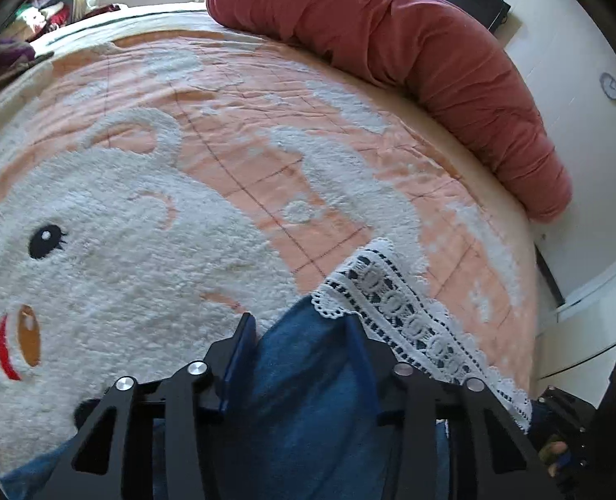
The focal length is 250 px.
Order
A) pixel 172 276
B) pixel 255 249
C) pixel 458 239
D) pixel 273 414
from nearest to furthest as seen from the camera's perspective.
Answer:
1. pixel 273 414
2. pixel 172 276
3. pixel 255 249
4. pixel 458 239

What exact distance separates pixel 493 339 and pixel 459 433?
165 millimetres

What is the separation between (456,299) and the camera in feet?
0.575

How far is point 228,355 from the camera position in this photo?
0.268 feet

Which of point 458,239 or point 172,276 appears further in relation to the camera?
point 458,239

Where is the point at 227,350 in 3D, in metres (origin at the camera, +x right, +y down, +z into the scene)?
(-0.030, 0.037, 0.084)

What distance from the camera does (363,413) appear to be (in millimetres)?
95

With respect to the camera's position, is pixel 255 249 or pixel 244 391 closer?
pixel 244 391

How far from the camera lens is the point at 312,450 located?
0.258 feet

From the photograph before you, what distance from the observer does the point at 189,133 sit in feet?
0.608

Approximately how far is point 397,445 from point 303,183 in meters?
0.179

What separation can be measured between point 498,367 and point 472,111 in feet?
1.714

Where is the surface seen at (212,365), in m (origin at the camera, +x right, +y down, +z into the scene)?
(-0.033, 0.040, 0.076)

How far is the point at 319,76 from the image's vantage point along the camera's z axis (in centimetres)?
36.6

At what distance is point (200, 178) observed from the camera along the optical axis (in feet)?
0.534

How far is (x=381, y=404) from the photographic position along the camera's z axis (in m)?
0.062

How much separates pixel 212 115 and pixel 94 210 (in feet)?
0.479

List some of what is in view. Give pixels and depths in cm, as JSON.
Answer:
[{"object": "blue pants", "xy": [303, 419], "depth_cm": 8.8}]
